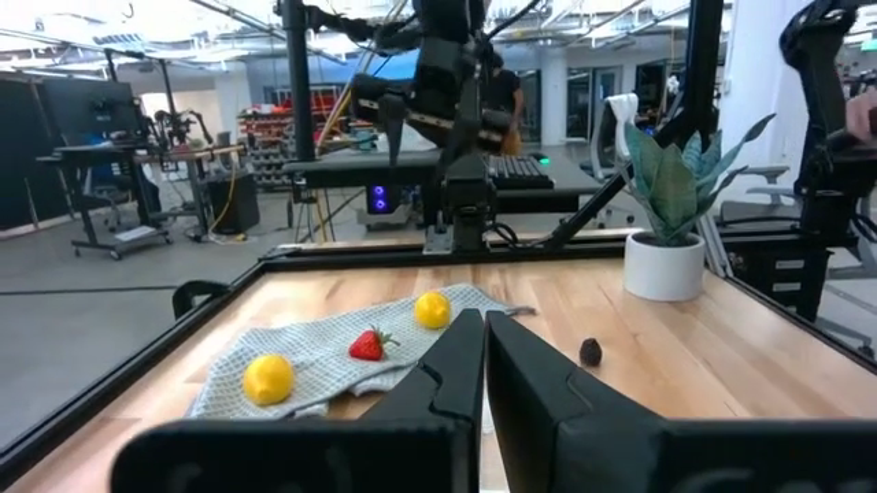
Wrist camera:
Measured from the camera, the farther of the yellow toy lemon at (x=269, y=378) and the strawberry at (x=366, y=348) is the strawberry.
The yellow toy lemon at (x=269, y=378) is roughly 4 centimeters across.
